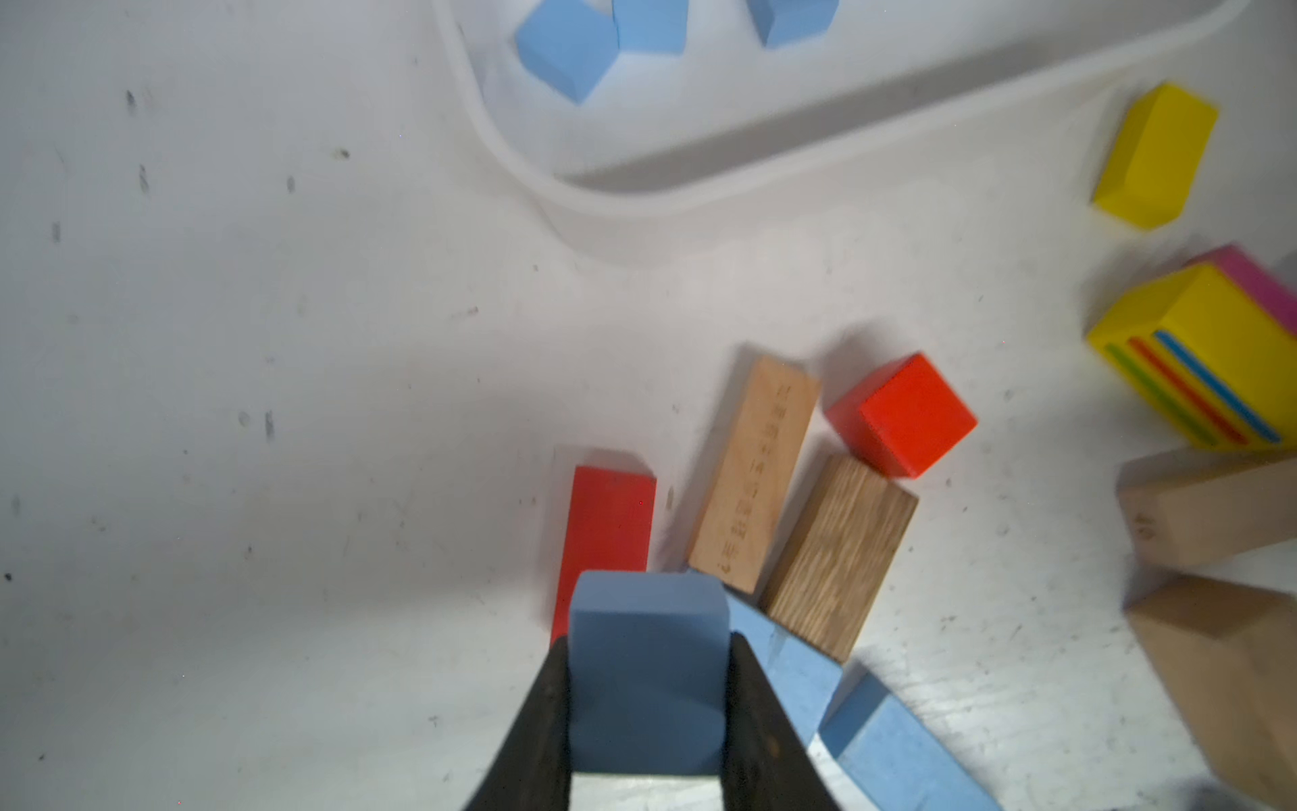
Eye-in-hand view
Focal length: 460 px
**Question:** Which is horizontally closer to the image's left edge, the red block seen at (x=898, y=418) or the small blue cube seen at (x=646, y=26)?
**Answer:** the small blue cube

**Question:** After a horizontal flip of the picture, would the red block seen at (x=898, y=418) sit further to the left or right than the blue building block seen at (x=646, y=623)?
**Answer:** left

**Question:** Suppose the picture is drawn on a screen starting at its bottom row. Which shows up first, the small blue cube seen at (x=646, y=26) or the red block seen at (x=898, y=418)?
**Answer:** the red block

